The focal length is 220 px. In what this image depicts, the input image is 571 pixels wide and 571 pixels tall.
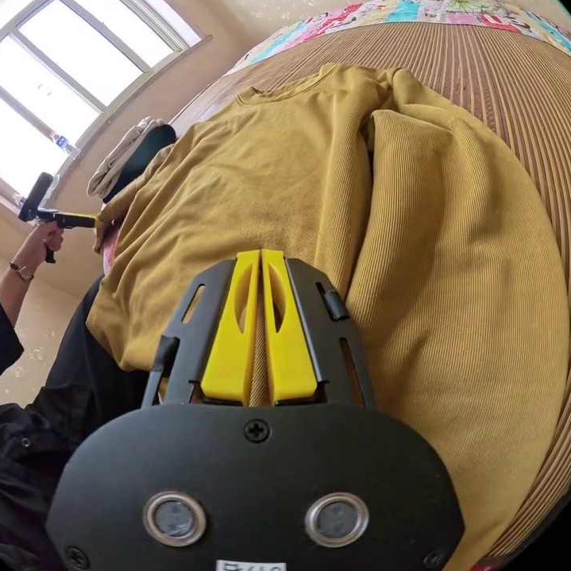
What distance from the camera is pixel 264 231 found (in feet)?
0.566

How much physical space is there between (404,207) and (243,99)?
381 millimetres

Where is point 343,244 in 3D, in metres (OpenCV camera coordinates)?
(0.035, -0.023, 0.129)

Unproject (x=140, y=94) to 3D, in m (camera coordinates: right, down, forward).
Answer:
(-0.905, -1.214, 0.891)

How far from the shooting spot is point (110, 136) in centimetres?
90.3

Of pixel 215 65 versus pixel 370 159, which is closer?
pixel 370 159

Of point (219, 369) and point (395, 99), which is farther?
point (395, 99)

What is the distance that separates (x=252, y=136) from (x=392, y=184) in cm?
21.4

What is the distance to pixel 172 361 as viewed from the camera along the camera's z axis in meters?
0.069

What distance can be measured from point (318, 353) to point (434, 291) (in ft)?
0.255

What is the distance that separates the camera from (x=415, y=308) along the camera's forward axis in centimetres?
10.7

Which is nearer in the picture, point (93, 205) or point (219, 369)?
point (219, 369)

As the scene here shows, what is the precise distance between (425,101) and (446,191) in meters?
0.131

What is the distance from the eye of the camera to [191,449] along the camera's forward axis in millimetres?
42

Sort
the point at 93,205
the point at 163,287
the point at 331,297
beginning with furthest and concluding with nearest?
the point at 93,205 > the point at 163,287 > the point at 331,297

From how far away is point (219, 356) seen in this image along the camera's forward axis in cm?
7.0

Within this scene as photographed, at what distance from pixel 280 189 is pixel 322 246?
81 mm

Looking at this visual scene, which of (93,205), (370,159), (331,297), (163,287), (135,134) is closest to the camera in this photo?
(331,297)

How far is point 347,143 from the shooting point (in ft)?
0.463

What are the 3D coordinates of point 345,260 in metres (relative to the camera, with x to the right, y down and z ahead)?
(0.035, -0.014, 0.126)

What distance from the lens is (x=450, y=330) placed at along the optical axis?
0.096m

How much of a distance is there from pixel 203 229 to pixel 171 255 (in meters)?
0.046

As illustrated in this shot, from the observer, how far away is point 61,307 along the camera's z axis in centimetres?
99.1
